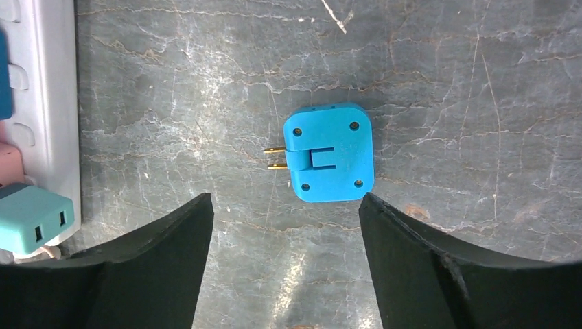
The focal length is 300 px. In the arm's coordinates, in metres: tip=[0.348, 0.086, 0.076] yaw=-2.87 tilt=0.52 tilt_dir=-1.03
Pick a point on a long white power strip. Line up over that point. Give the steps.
Long white power strip: at (37, 20)
Spot straight below the gripper: (298, 163)
Gap right in the image ≈ -0.157 m
Gap up in the image ≈ 0.085 m
Image right, in the arm's axes = (cos(yaw), sin(yaw)) = (cos(-2.87), sin(-2.87)) = (-0.963, -0.268)
Image up, in the arm's axes = (-sin(yaw), cos(yaw)) = (0.268, -0.963)
Move = gap right · image right + gap up · image up = -0.157 · (-0.963, -0.268) + 0.085 · (0.268, -0.963) = (0.174, -0.040) m
Target = tip + move = (0.348, 0.086) + (0.174, -0.040) = (0.522, 0.046) m
Length of the move = √(0.174² + (-0.040)²) = 0.179 m
Already lined up (within 0.02 m)? 0.179 ≥ 0.02, so no
